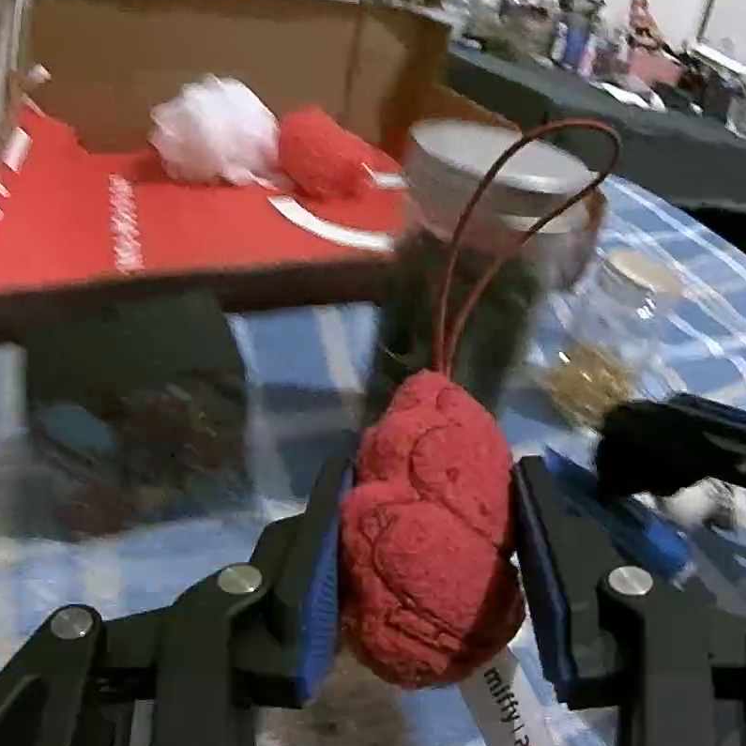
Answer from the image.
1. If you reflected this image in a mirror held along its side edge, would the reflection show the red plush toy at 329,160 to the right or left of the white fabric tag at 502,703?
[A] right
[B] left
A
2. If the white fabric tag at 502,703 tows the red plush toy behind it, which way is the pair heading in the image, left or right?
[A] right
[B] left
A
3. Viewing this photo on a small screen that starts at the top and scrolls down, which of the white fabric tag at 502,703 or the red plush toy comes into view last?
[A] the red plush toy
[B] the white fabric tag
B
